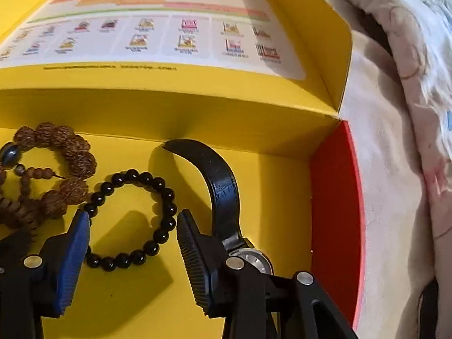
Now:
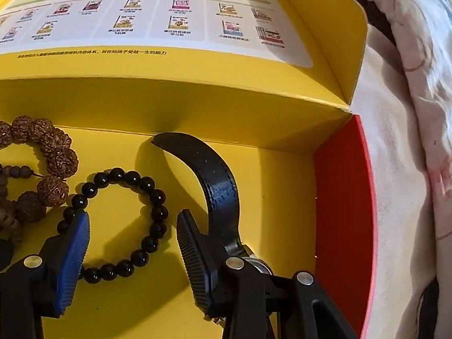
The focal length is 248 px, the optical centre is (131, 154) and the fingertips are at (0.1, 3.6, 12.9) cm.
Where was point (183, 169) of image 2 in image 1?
[191, 170]
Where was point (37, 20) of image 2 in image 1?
[59, 35]
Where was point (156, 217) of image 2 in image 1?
[166, 212]
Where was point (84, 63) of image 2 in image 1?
[104, 77]
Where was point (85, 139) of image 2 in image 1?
[104, 145]
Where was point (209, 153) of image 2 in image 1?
[213, 156]
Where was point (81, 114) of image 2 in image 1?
[101, 122]
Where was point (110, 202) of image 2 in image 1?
[125, 199]
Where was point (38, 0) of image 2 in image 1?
[57, 16]
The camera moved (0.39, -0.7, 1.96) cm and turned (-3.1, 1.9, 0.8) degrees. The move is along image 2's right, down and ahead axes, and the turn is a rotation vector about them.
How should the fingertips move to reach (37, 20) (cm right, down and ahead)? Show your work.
In image 1: (59, 35)
Lens distortion: too large to triangulate
Depth ≈ 17.5 cm
Right of the camera ≈ -7.8 cm
Down from the camera ≈ -11.2 cm
From the fingertips = (right, down, depth) − fingertips = (-7.8, -11.2, 17.5) − (0.1, 3.6, 12.9) = (-7.9, -14.8, 4.6) cm
Between the fingers? no
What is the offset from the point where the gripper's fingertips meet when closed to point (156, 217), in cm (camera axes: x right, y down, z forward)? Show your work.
In image 1: (166, 212)
Lens distortion: small
With the camera's turn undone = (166, 212) rotated by (3.1, -1.9, -0.8) degrees = (158, 197)
Disparity in y = 197 − 217 = -20 px
Pixels from centre = 197 − 154 = 43 px
Depth = (focal length × move down − pixels from centre × move ahead) / disparity = (248 × (-0.7) − 43 × 1.96) / (-20) = (-173.6 − 84.28) / (-20) = -257.88 / (-20) = 12.9 cm
Right of the camera = (x − centre x) × depth / focal length = (156 − 131) × 12.9 / 248 = 1.3 cm
Down from the camera = (y − centre y) × depth / focal length = (217 − 154) × 12.9 / 248 = 3.3 cm
From the fingertips = (right, down, depth) − fingertips = (1.3, 3.3, 12.9) − (0.1, 3.6, 12.9) = (1.2, -0.3, 0.0) cm
Between the fingers? yes
